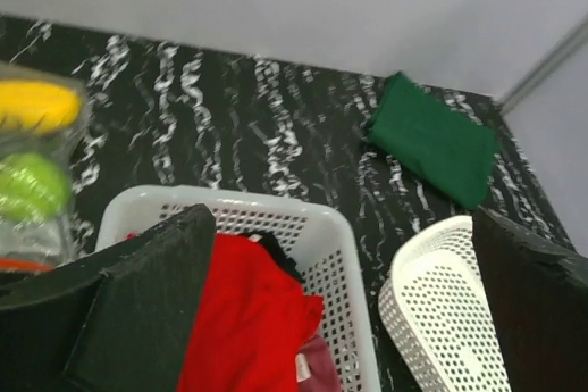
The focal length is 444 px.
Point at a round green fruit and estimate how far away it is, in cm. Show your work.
Position in the image: (26, 186)
Edges: (28, 152), (28, 224)
Size in the image = 224 - 152 = 72 px
True size ≈ 7.4 cm
Depth = focal length * true size / size in the image = 444 * 7.4 / 72 = 45.6 cm
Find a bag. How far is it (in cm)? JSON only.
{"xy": [43, 232], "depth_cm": 44.0}
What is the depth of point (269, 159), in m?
0.67
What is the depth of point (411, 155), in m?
0.79
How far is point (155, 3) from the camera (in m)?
0.66
